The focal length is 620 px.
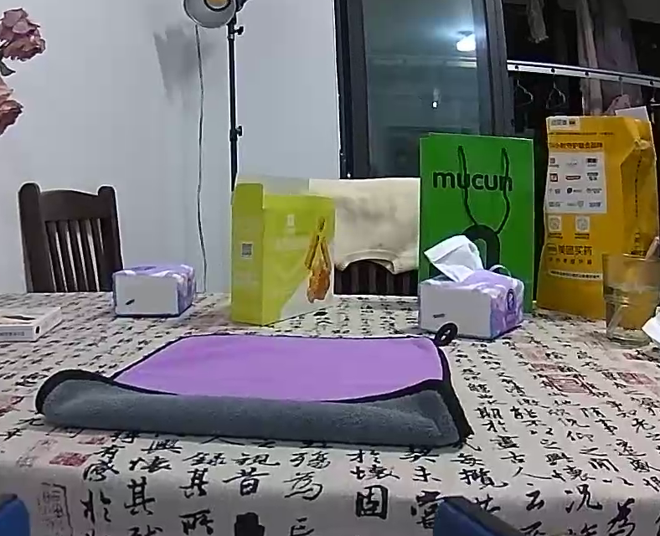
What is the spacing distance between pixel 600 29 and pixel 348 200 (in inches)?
99.03

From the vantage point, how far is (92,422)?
0.39 m

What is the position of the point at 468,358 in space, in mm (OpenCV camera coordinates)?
(142, 88, 620)

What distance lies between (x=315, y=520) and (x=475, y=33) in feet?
7.96

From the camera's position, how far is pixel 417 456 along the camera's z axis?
0.36 m

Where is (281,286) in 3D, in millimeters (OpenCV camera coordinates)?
(-63, 24, 822)

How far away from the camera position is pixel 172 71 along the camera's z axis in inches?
85.59

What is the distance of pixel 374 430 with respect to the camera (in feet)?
1.24

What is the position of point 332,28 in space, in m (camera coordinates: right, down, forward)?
(0.032, -0.933, 2.309)

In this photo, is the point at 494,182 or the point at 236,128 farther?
the point at 236,128

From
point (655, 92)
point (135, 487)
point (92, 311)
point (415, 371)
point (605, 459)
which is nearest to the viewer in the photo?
point (135, 487)

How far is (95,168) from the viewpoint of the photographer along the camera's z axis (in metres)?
1.58

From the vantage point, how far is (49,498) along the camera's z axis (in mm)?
321

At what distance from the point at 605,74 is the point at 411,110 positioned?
1.48 meters

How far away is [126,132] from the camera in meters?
1.78

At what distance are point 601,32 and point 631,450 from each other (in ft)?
11.84

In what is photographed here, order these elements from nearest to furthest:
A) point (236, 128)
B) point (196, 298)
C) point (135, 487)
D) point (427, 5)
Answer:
point (135, 487) → point (196, 298) → point (236, 128) → point (427, 5)

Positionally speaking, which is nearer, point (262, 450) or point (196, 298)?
point (262, 450)

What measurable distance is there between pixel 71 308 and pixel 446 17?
6.724 feet

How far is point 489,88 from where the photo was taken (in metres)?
2.38

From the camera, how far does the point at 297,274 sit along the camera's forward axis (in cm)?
85.7

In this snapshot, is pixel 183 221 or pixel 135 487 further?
pixel 183 221

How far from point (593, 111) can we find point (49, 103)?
9.621 feet
